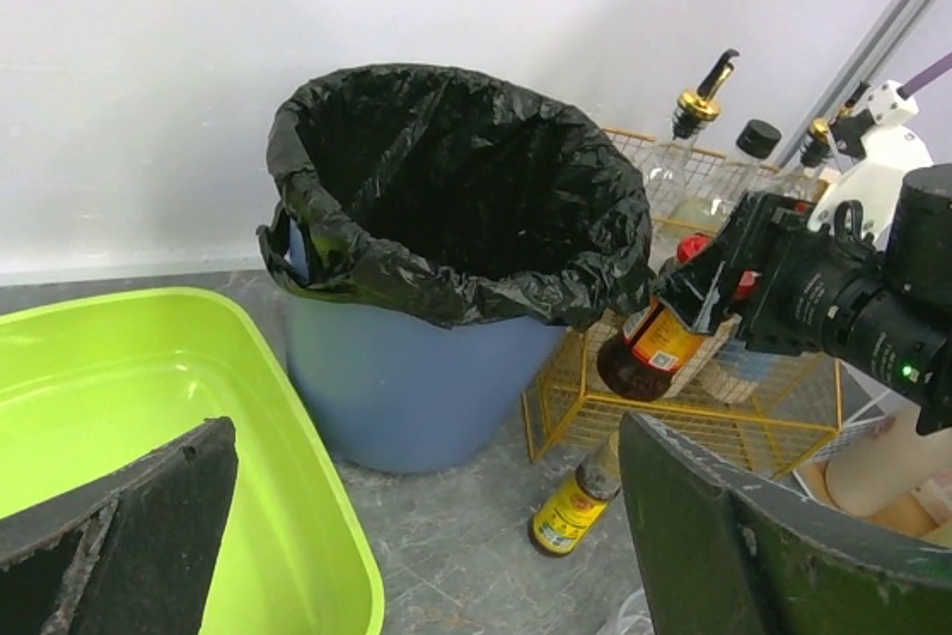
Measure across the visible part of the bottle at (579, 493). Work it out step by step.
Real span ≈ 3.7 cm
Endpoints: (565, 480), (602, 513)
Apparent span = sqrt((602 - 565)^2 + (513 - 480)^2) = 50 px
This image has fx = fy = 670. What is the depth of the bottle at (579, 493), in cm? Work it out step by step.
Depth = focal length * real span / apparent span = 670 * 3.7 / 50 = 49.6 cm
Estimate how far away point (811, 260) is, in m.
0.407
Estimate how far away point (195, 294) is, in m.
0.571
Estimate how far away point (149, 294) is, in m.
0.564
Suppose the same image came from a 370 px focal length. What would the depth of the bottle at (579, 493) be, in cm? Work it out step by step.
Depth = focal length * real span / apparent span = 370 * 3.7 / 50 = 27.4 cm
